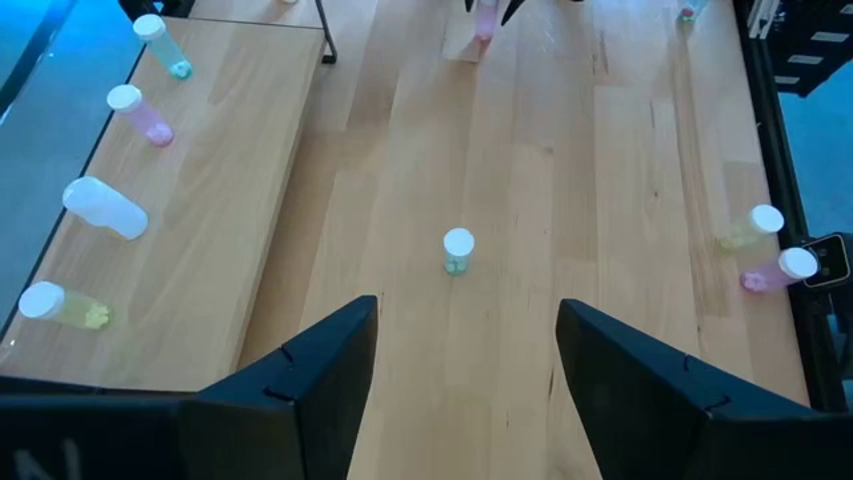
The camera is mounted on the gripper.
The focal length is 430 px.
Query: Say the yellowish bottle at x=48, y=302 is blown rightward. Does it drift toward the middle or the edge of the image?
Result: the middle
Query: If this photo were turned upside down, which would then appear lower in it: the pink bottle at x=125, y=100 or the table bottle at x=149, y=26?
Result: the table bottle
